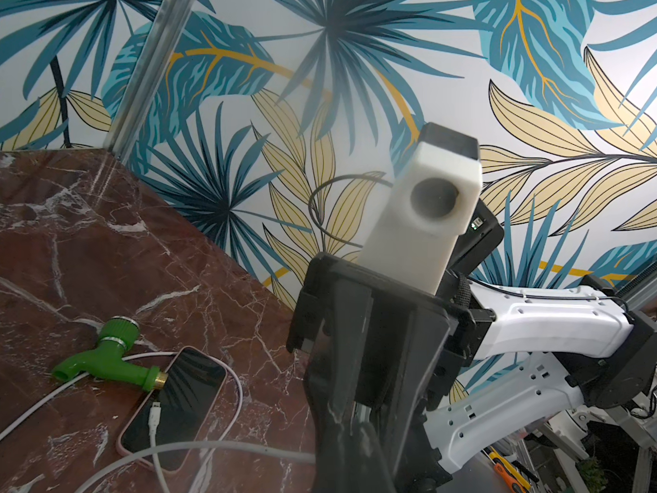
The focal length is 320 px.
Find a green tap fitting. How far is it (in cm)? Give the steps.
Location: (101, 362)
Edges: (109, 379), (115, 317)
Size in pixels = sqrt((115 - 109)^2 + (379 - 317)^2) = 62 px
True size ≈ 6.9 cm
Distance from the camera = focal length * true size / size in pixels = 320 * 6.9 / 62 = 35.6 cm
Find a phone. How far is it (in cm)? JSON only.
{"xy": [191, 388], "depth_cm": 42.8}
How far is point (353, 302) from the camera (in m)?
0.160
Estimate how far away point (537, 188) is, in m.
0.622
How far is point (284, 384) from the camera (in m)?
0.553
